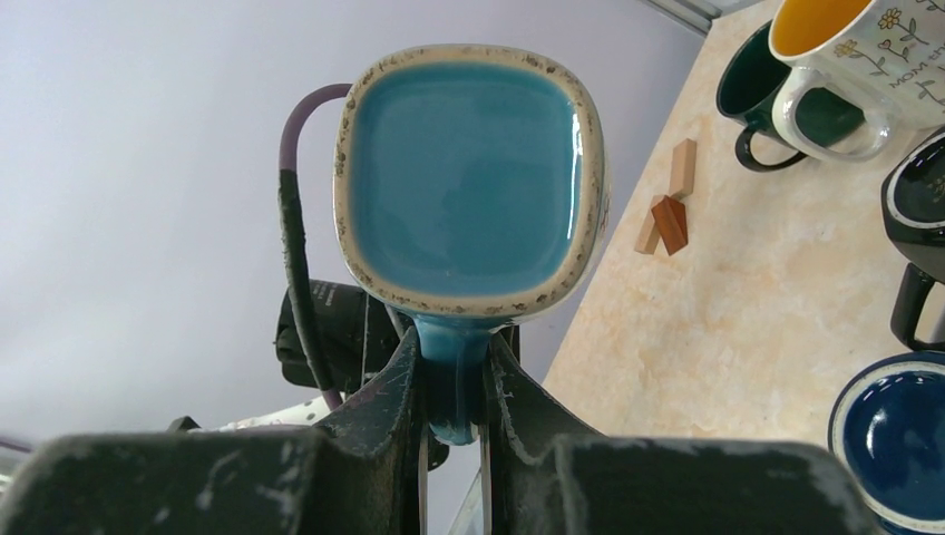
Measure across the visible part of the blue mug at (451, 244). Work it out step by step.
Actual span: about 4.9 cm
Edge pixels: (340, 244), (598, 244)
Span in pixels = 598 - 340 = 258 px
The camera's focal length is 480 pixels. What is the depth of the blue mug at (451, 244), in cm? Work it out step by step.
Distance = focal length * actual span / span in pixels = 480 * 4.9 / 258 = 9.1 cm
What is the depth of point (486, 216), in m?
0.092
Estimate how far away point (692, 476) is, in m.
0.032
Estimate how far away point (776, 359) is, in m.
0.383
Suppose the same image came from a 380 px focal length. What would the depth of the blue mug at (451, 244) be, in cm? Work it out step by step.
Distance = focal length * actual span / span in pixels = 380 * 4.9 / 258 = 7.2 cm
